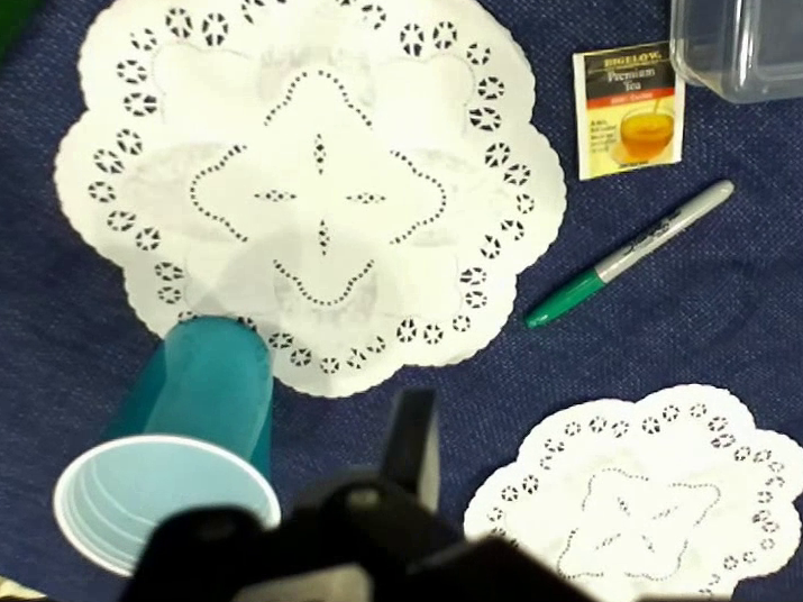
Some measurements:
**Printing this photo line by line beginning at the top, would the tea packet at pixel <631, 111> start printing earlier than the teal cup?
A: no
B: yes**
B

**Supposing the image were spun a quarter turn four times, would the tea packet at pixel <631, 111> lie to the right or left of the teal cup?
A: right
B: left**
A

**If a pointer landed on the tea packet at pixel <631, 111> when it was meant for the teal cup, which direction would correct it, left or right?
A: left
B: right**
A

